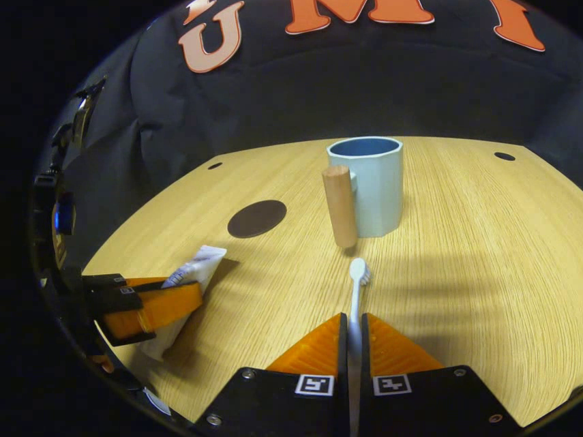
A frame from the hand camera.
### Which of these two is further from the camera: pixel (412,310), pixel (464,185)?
Pixel (464,185)

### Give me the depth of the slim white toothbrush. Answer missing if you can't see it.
16.7 centimeters

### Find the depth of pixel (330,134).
60.8 centimeters

